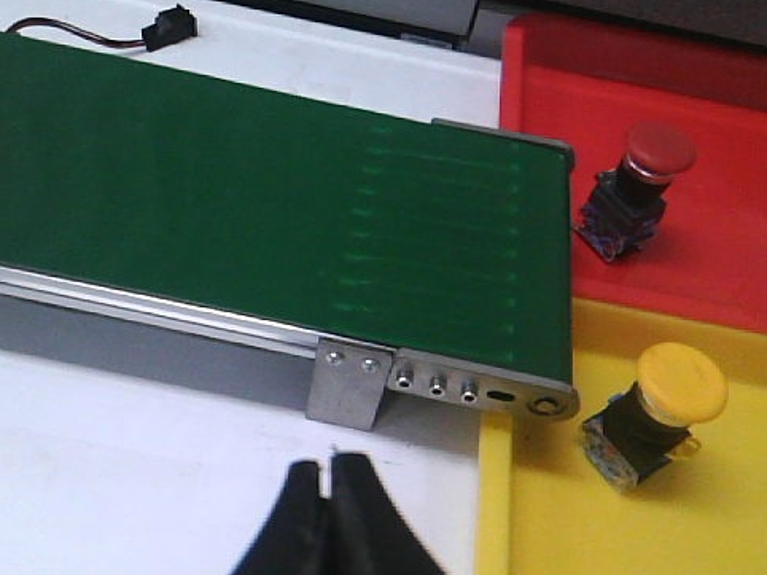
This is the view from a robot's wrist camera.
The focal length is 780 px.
For a two-finger grasp, how wide is the red-capped button? Reply in plain English.
=> 0.035 meters or so.
Tell which is farther away: the red-capped button or the red tray. Reply in plain English.
=> That's the red tray.
Kindly provide the distance between the red tray located at [743, 250] and the red-capped button located at [662, 148]. Reply in plain English.
=> Around 0.115 meters.
